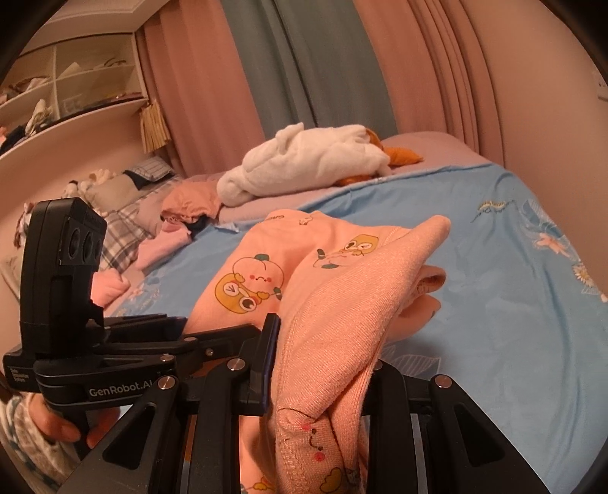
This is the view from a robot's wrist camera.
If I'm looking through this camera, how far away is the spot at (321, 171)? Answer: 0.653 m.
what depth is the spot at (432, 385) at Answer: 0.063 m.
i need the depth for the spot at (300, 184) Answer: 0.687 m.
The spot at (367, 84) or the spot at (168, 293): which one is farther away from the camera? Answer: The spot at (367, 84).
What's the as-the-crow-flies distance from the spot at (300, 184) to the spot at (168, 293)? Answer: 0.500 m.
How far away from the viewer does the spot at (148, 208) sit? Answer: 1.006 m.
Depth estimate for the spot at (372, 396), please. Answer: 0.069 m.
